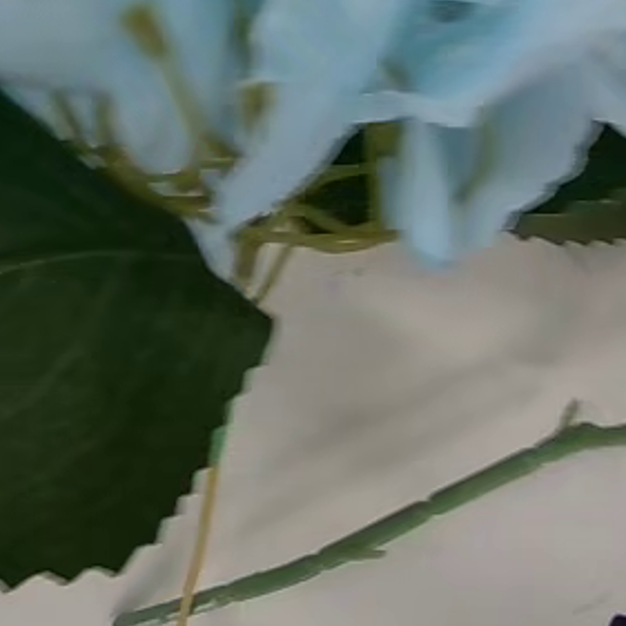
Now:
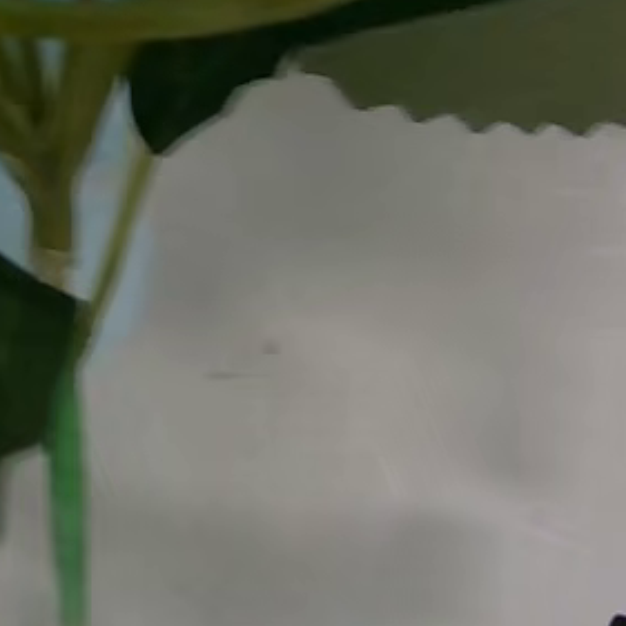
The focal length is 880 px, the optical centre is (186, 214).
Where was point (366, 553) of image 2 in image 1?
[413, 394]
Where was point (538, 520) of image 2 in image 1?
[514, 382]
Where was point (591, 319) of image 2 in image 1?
[548, 270]
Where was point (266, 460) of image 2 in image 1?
[357, 336]
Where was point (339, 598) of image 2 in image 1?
[396, 419]
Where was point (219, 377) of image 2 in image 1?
[333, 287]
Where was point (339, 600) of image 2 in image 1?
[396, 421]
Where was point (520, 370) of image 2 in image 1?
[506, 296]
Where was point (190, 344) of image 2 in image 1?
[318, 267]
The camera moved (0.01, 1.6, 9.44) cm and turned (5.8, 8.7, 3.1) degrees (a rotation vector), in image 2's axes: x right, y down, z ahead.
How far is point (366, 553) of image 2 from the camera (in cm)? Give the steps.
Same point in image 1: (413, 394)
Lens distortion: small
Corrected for the turn = (413, 394) rotated by (-5.8, -8.7, -3.1) degrees = (290, 474)
Shift in y = 474 - 553 = -79 px
Pixels from centre = 474 - 214 = 260 px
Depth = (focal length * move down - pixels from centre * move ahead) / shift = (880 * 1.6 - 260 * 9.44) / (-79) = (1408 - 2454.4) / (-79) = -1046.4 / (-79) = 13.2 cm
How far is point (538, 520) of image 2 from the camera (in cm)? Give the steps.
Same point in image 1: (514, 382)
Lens distortion: small
Corrected for the turn = (514, 382) rotated by (-5.8, -8.7, -3.1) degrees = (385, 453)
Shift in x = 385 - 538 = -153 px
Pixels from centre = 385 - 186 = 199 px
Depth = (focal length * move right - pixels from centre * move ahead) / shift = (880 * 0.01 - 199 * 9.44) / (-153) = (8.8 - 1878.56) / (-153) = -1869.76 / (-153) = 12.2 cm
